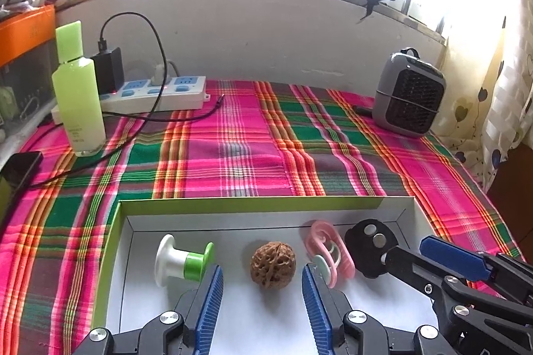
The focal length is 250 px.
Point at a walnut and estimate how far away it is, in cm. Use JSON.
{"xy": [274, 259], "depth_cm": 14.4}
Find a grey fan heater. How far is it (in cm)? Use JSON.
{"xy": [411, 89], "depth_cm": 29.2}
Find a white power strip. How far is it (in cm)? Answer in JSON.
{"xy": [183, 92], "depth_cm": 29.7}
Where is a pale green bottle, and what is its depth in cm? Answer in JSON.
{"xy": [74, 78], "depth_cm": 16.6}
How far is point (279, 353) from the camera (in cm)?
13.3
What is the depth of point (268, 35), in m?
0.415
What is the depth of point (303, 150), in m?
0.276
